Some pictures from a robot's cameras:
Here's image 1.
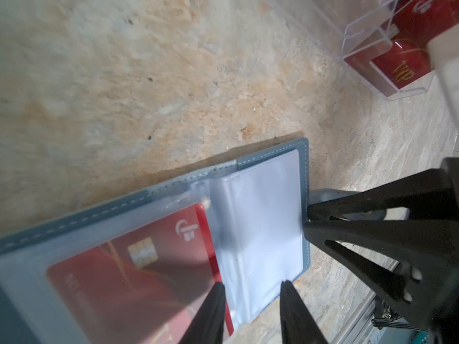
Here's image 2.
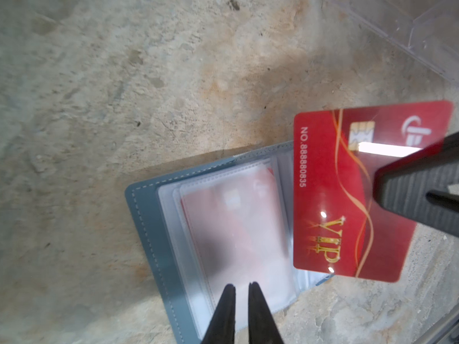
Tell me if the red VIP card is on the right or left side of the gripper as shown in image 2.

Right.

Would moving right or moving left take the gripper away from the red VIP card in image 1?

Right.

